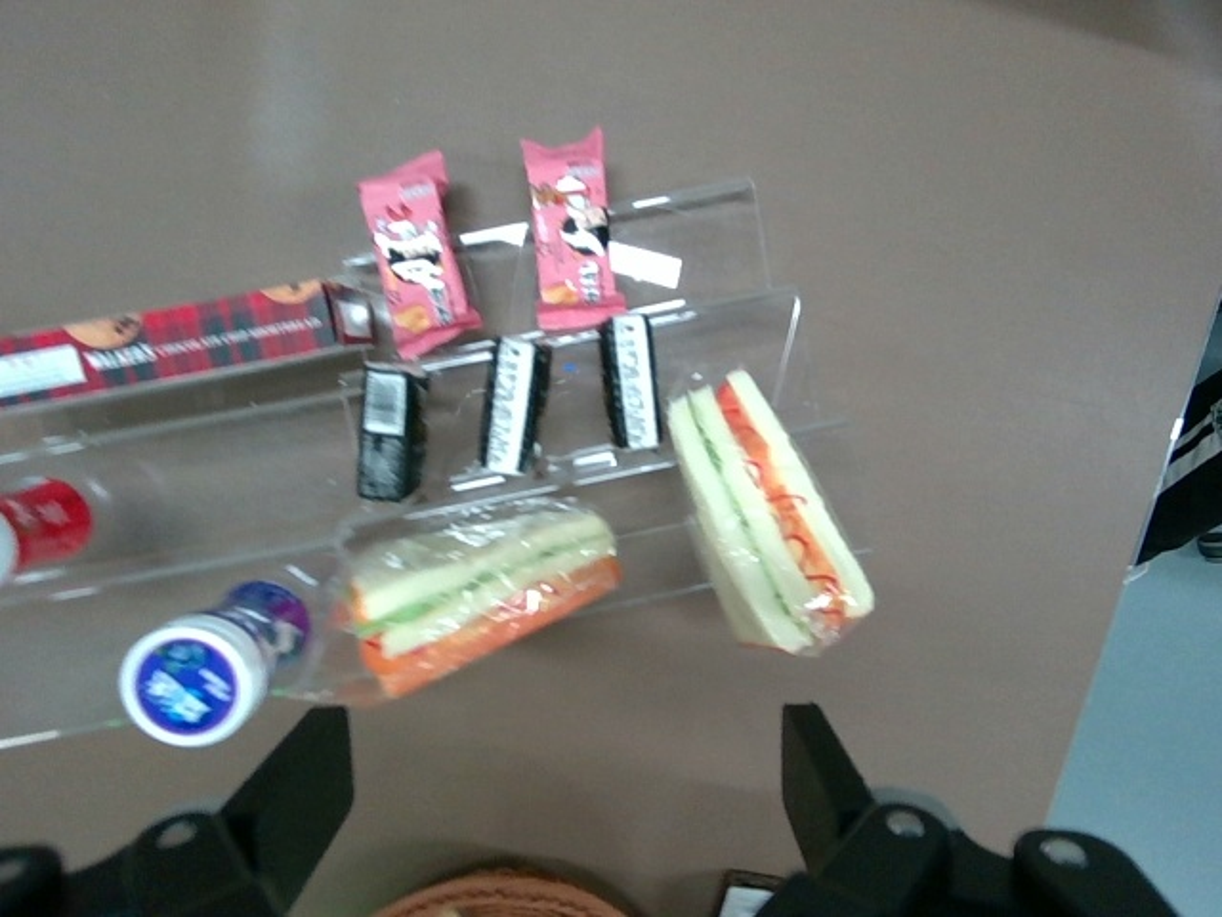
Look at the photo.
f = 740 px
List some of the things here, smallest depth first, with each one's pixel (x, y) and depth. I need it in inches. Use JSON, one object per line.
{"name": "wrapped sandwich", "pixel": [424, 606], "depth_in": 12.2}
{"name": "white bottle", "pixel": [191, 681], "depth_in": 12.5}
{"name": "wrapped sandwich", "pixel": [783, 574], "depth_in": 12.5}
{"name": "black wrapped snack", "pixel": [518, 377], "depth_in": 15.7}
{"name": "black wrapped snack", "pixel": [392, 438], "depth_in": 15.7}
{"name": "black wrapped snack", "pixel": [629, 363], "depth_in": 15.7}
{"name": "red bottle", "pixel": [46, 520], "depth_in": 16.2}
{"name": "red plaid cookie box", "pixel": [273, 323], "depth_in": 16.5}
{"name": "pink snack packet", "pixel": [568, 188], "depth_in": 18.2}
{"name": "pink snack packet", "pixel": [426, 302], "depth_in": 18.4}
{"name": "clear acrylic display stand", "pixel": [212, 486], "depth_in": 21.0}

